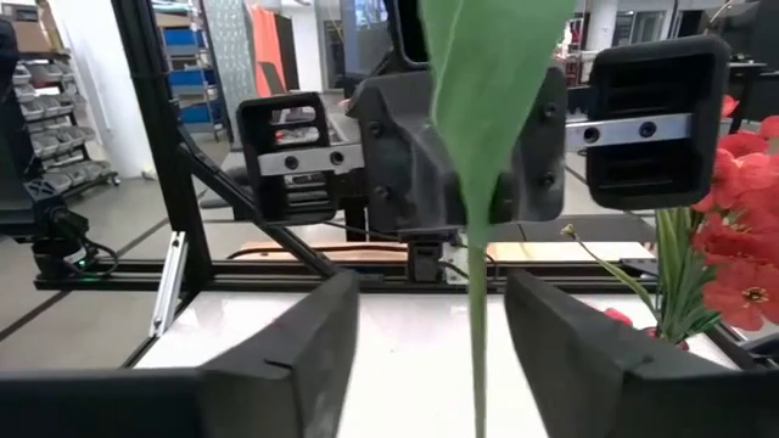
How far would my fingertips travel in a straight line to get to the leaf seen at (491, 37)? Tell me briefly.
The straight-line distance between the gripper tips and the leaf seen at (491, 37) is 6cm.
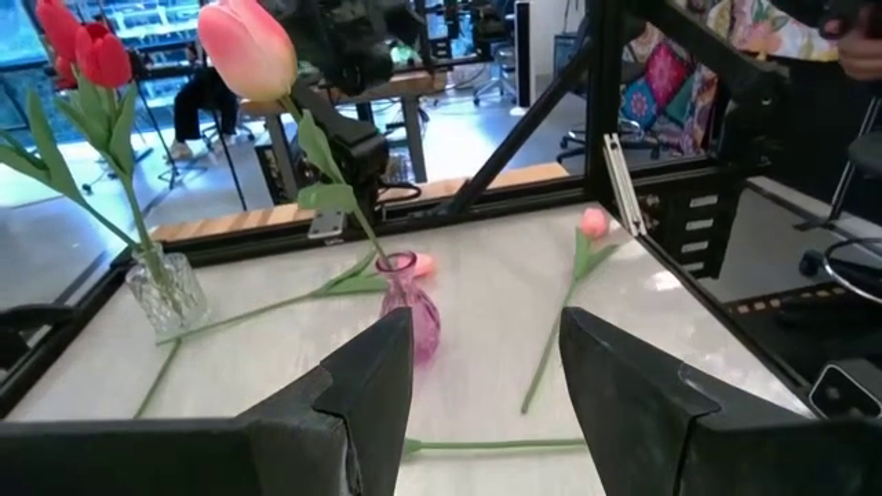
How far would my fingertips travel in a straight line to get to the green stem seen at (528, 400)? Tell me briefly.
The straight-line distance between the gripper tips and the green stem seen at (528, 400) is 30cm.
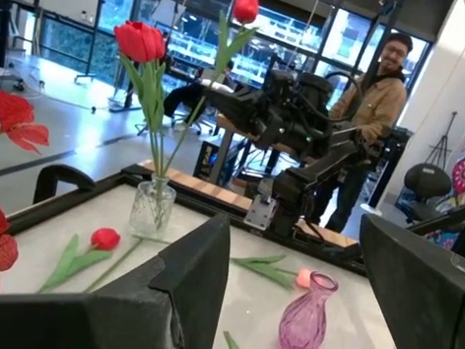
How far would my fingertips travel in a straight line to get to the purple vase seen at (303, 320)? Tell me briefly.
The straight-line distance between the gripper tips and the purple vase seen at (303, 320) is 34cm.
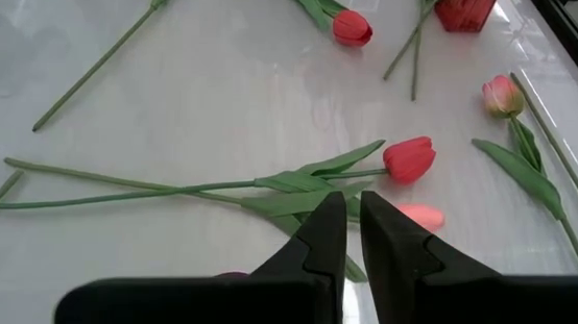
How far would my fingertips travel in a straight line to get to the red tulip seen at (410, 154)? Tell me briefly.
The straight-line distance between the gripper tips and the red tulip seen at (410, 154) is 18cm.
